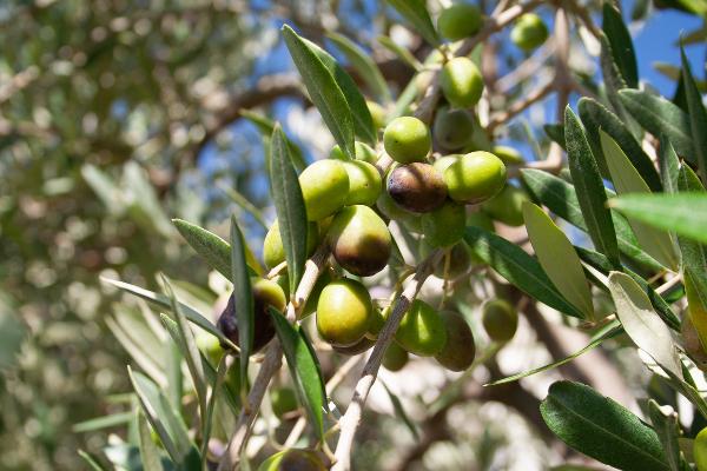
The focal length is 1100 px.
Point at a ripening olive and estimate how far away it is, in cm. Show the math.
Location: (259, 316)
Edges: (224, 347), (279, 285)
Size in the image = sqrt((279 - 224)^2 + (347 - 285)^2) = 83 px
Actual size: about 2.2 cm
Distance = focal length * actual size / size in the image = 1100 * 2.2 / 83 = 29.2 cm
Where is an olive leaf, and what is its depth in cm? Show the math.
Location: (636, 186)
Edges: (601, 130), (673, 269)
Size in the image = sqrt((673 - 601)^2 + (269 - 130)^2) = 157 px
Actual size: about 4.4 cm
Distance = focal length * actual size / size in the image = 1100 * 4.4 / 157 = 30.8 cm
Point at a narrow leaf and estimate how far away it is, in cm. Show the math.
Location: (243, 300)
Edges: (233, 218), (245, 392)
Size in the image = sqrt((245 - 233)^2 + (392 - 218)^2) = 174 px
Actual size: about 4.4 cm
Distance = focal length * actual size / size in the image = 1100 * 4.4 / 174 = 27.8 cm
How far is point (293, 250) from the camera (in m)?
0.289
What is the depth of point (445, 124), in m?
0.370
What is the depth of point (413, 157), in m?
0.320
